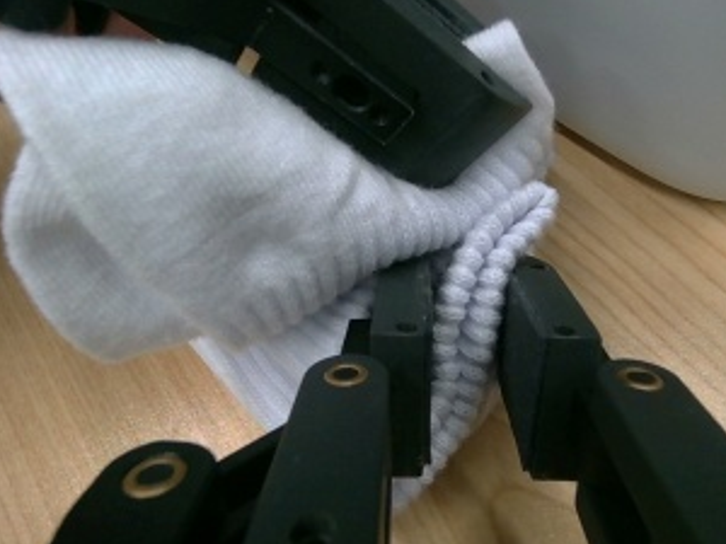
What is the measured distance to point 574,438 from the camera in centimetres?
7.3

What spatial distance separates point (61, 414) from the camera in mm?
125

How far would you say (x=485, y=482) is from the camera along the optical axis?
10.0 centimetres

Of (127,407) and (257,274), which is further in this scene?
(127,407)

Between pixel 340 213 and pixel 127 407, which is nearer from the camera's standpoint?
pixel 340 213

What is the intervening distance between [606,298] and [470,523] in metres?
0.06

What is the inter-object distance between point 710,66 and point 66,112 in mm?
104

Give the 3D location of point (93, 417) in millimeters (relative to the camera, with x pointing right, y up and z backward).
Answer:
(-59, -32, -123)

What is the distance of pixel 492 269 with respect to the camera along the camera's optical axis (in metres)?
0.09

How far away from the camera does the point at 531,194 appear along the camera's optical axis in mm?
96

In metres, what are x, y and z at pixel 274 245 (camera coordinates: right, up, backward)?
(-0.014, 0.004, -0.090)

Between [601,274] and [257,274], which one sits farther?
[601,274]

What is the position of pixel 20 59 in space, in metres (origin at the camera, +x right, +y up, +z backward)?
(-0.043, 0.027, -0.071)

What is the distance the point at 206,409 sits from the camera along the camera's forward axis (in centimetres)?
11.9

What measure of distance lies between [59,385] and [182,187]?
77 mm

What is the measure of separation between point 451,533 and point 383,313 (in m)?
0.05

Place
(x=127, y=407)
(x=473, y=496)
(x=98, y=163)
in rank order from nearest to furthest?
1. (x=98, y=163)
2. (x=473, y=496)
3. (x=127, y=407)

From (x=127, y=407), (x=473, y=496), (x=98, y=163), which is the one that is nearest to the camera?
(x=98, y=163)

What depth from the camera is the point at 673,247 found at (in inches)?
4.55

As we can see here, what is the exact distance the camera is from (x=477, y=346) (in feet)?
0.30

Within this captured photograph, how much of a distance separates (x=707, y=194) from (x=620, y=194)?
0.02 m

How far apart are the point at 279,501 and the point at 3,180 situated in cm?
15.7

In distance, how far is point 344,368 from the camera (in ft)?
0.23
